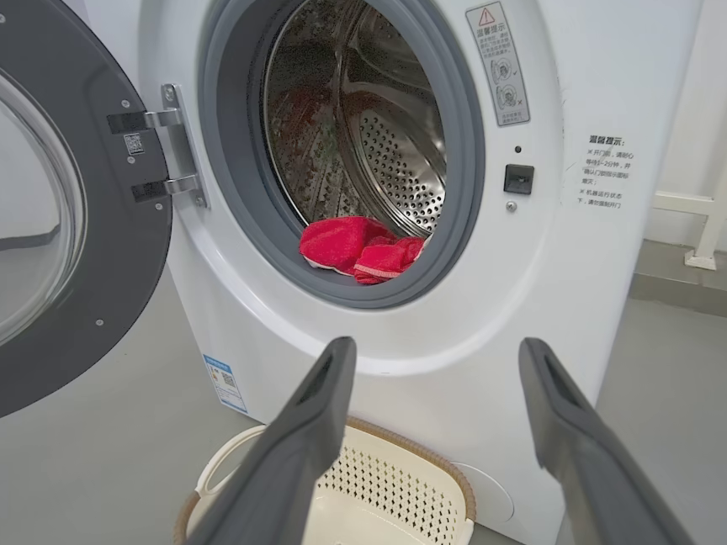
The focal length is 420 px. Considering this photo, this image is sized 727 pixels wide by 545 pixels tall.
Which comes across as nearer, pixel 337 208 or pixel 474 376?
pixel 474 376

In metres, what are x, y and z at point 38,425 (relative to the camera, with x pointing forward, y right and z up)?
(0.802, -0.598, -0.284)

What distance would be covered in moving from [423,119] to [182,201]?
0.414 m

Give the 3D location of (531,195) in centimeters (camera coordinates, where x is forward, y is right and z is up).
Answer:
(32.2, 13.4, 6.2)

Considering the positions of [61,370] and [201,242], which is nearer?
[61,370]

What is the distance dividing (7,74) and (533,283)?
0.501 meters

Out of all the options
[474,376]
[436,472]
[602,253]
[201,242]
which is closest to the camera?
[602,253]

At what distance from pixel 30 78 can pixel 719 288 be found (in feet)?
4.211

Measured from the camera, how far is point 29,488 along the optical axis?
67.2 cm

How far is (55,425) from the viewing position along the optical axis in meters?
0.802

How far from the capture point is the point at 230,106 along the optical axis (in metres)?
0.507

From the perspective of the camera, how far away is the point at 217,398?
0.835m

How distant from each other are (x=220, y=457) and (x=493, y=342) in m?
0.351

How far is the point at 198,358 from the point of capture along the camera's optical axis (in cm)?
96.7

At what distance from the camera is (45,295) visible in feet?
1.564

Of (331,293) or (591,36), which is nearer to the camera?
(591,36)

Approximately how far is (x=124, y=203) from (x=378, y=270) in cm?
29.1

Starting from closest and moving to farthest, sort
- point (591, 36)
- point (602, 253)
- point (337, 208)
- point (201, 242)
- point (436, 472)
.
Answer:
point (591, 36), point (602, 253), point (436, 472), point (201, 242), point (337, 208)

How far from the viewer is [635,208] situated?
264mm

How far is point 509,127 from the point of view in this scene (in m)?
0.313

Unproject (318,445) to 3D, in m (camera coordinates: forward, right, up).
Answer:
(0.080, -0.009, -0.034)

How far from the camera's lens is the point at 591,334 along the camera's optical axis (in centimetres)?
31.4

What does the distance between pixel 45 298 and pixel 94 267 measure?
0.183 feet
